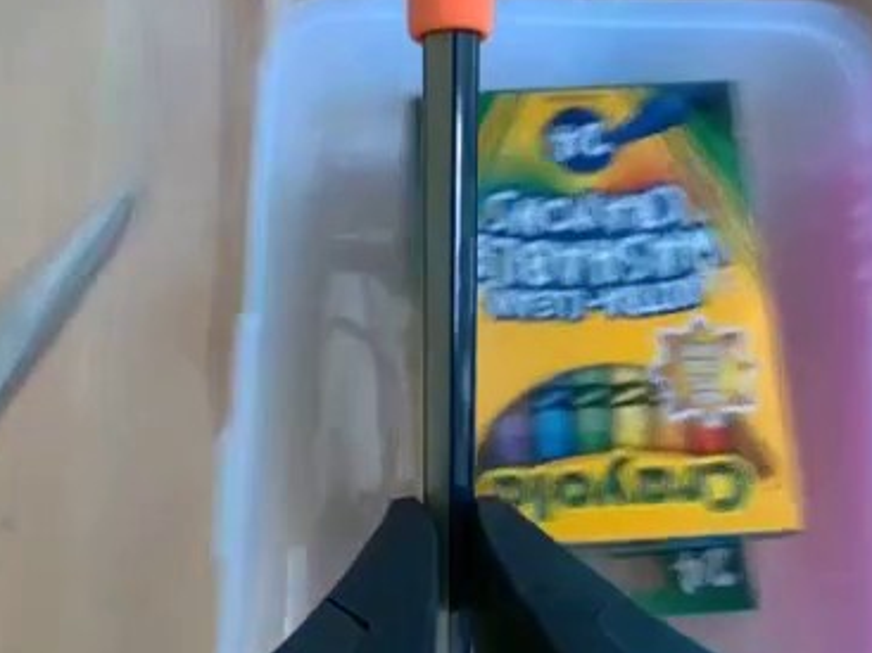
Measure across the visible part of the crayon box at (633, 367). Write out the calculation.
Actual size ≈ 9.6 cm
Opposite edges: (622, 86), (641, 541)
Apparent size = √((641 - 622)² + (541 - 86)²) = 455 px
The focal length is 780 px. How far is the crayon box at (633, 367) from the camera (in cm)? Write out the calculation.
Distance = focal length × actual size / apparent size = 780 × 9.6 / 455 = 16.5 cm
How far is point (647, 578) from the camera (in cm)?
17.4
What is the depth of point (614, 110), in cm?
16.5
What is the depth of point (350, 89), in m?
0.178
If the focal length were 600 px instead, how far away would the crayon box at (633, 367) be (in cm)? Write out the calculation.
Distance = focal length × actual size / apparent size = 600 × 9.6 / 455 = 12.7 cm
